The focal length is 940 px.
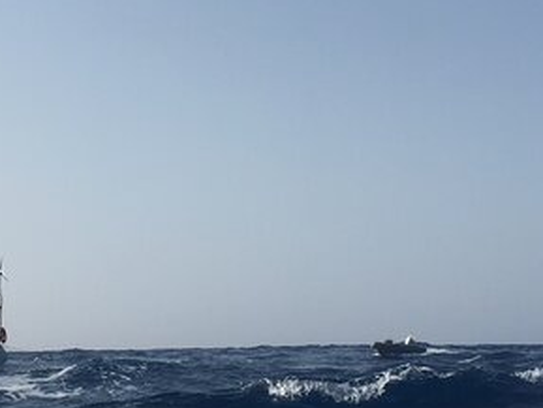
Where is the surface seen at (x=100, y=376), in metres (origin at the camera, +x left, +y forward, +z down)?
(7.19, 39.19, 7.26)

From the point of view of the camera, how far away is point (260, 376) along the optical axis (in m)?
39.1

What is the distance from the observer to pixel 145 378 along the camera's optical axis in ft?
125

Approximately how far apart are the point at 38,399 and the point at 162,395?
547 centimetres

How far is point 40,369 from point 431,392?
26.1 m

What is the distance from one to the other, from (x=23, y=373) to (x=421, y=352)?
3299 centimetres

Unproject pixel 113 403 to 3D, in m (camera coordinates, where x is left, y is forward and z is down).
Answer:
(4.55, 26.93, 5.72)

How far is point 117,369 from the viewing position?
148 ft

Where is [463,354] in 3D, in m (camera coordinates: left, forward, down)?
(-12.94, 69.43, 10.41)

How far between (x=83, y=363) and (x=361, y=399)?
97.1ft

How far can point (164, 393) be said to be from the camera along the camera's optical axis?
26.8 metres

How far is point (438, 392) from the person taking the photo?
27.7m

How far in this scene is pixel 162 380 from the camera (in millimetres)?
36882

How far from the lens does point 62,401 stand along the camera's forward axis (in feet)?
94.2

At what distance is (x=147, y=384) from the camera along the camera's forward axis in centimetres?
3482

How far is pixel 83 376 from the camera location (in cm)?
3966

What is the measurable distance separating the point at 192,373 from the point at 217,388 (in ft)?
41.3
